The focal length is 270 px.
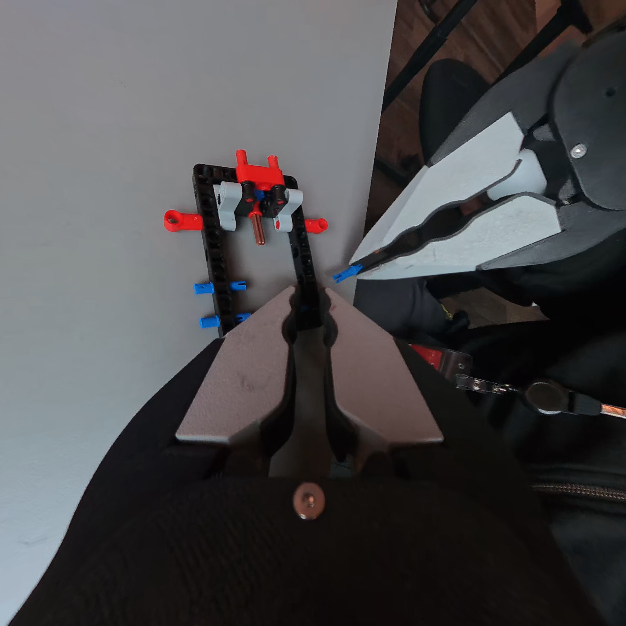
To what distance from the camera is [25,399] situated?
94mm

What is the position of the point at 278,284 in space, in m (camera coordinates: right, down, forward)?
(-0.020, -0.016, 0.151)

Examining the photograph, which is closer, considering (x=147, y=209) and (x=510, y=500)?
(x=510, y=500)

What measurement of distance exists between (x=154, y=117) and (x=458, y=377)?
226 millimetres

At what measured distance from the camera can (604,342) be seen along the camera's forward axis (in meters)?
0.196

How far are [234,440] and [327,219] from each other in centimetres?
15.0

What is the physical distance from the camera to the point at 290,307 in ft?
0.368

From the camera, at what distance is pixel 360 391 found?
0.249 ft

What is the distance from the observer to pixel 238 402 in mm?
72

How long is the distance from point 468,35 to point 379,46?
292.0 centimetres

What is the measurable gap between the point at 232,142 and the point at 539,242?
6.76 inches

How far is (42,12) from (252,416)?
193mm

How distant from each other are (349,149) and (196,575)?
0.231 meters

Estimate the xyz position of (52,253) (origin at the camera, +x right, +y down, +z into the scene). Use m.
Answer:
(-0.102, -0.023, 0.104)

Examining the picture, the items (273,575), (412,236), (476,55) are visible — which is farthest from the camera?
(476,55)

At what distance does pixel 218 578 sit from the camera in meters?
0.041

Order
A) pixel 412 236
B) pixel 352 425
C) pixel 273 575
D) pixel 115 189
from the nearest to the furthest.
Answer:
pixel 273 575 < pixel 352 425 < pixel 115 189 < pixel 412 236

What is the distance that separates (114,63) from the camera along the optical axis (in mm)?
127

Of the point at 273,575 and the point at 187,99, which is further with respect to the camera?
the point at 187,99

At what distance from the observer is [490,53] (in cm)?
226.7

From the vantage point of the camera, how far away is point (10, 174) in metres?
0.102

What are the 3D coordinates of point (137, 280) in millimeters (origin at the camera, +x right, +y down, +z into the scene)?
(-77, -14, 117)
